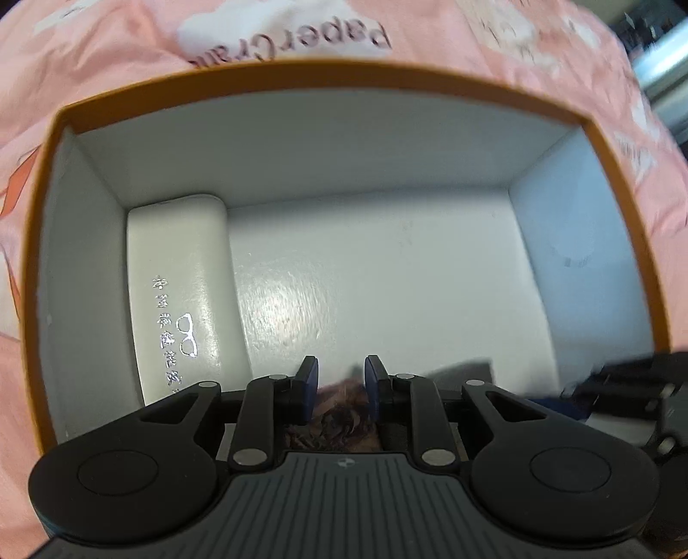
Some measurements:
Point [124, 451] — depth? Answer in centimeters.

about 5.0cm

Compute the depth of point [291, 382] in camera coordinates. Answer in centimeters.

about 11.0cm

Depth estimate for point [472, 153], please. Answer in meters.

about 0.188m

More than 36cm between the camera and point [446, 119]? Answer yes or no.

no

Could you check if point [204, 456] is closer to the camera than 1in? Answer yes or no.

no

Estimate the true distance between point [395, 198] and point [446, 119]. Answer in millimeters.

about 83mm

